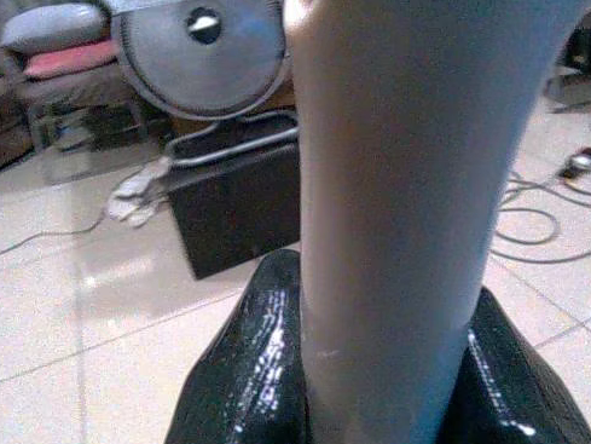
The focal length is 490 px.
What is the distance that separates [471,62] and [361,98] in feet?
0.043

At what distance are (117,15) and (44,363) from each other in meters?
0.811

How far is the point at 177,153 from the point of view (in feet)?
4.186

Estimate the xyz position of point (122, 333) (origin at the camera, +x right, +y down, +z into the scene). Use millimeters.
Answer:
(-408, 264, 1178)

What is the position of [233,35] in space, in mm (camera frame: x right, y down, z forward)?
(-146, -441, 1179)

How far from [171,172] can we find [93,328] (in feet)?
1.385

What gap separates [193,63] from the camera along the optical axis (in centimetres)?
118.0

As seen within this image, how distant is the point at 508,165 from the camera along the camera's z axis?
6.7cm

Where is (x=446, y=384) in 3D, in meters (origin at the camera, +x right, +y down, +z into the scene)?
(0.018, 0.019, 0.058)

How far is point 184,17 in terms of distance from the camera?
1152 mm

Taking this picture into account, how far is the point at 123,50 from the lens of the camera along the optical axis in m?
1.153

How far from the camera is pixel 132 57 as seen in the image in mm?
1158

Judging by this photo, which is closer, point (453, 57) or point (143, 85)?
point (453, 57)

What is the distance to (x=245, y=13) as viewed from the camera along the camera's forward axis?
117.5 cm

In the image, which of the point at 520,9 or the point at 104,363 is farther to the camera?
the point at 104,363

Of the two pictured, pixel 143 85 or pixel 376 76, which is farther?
pixel 143 85

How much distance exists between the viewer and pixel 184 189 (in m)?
1.165

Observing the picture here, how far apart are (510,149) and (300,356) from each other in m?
0.039

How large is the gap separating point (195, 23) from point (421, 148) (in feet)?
3.958

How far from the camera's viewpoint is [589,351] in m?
0.954
